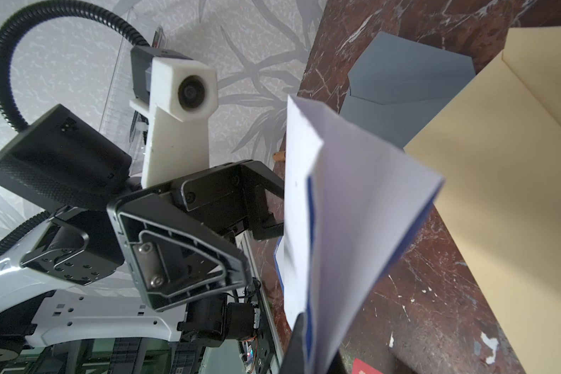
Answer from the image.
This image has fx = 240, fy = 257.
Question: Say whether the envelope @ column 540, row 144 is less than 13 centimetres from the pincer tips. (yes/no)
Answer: no

